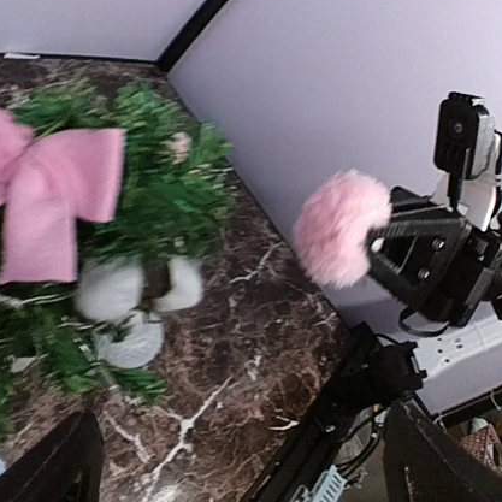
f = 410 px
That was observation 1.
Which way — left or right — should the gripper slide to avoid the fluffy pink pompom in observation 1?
Left
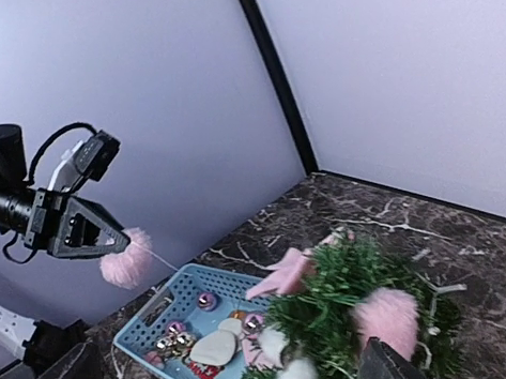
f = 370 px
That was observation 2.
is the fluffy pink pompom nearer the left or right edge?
Right
